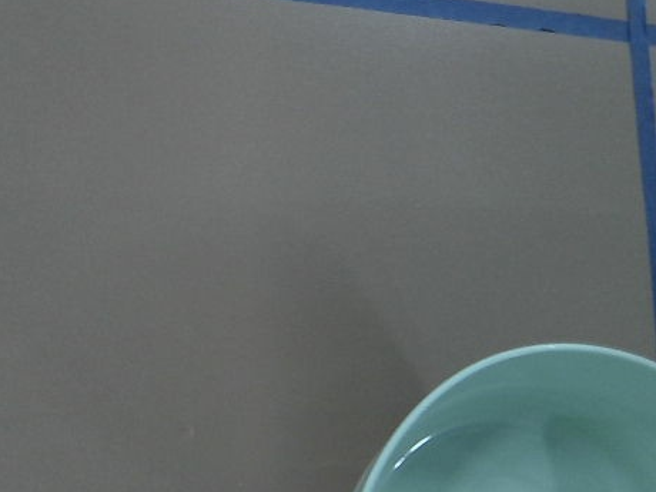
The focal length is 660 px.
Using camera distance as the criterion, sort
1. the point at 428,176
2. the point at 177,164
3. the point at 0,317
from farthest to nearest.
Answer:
the point at 428,176 → the point at 177,164 → the point at 0,317

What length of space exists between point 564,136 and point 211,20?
0.148 m

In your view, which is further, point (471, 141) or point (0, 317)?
point (471, 141)

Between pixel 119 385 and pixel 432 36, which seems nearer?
pixel 119 385

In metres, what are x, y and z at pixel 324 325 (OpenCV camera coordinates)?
(-0.001, 0.028, 0.233)

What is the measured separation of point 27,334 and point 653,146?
25.8 cm

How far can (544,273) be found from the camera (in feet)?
0.868

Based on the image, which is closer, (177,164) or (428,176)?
(177,164)

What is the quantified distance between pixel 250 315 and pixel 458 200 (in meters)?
0.092

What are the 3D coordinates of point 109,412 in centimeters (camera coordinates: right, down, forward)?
(-6.9, 5.3, 20.7)

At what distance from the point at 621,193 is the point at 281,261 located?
14.8 centimetres

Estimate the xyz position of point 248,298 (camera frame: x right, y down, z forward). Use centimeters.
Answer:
(-2.7, 1.8, 22.6)

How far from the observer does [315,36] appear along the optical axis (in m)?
0.247

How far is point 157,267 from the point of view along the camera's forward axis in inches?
8.59

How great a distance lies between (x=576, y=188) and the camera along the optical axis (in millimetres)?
275

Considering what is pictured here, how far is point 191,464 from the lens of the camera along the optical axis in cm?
21.3

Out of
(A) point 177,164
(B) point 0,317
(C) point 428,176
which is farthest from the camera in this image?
(C) point 428,176

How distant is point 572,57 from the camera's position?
0.928ft

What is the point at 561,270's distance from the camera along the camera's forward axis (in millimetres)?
267

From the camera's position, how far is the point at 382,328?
240 millimetres

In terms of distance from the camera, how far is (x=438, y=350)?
0.807ft

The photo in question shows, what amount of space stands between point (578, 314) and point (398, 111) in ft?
0.350

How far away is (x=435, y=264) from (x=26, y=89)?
15.5 cm
